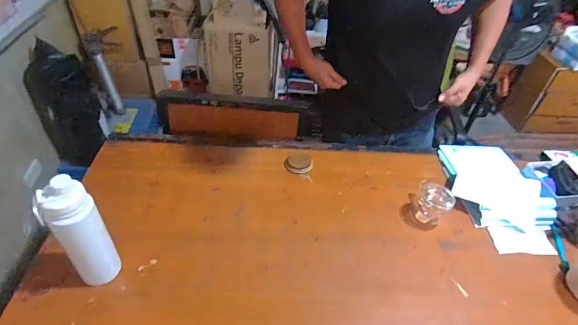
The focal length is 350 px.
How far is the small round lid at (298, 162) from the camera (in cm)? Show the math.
Endpoints: (283, 164), (313, 164)
True span ≈ 8.8 cm
Apparent span = 313 - 283 = 30 px
Depth = focal length × true span / apparent span = 350 × 8.8 / 30 = 102.7 cm
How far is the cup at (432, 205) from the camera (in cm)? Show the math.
Endpoints: (416, 220), (448, 189)
True span ≈ 11.6 cm
Apparent span = √((448 - 416)² + (220 - 189)²) = 45 px
Depth = focal length × true span / apparent span = 350 × 11.6 / 45 = 90.2 cm
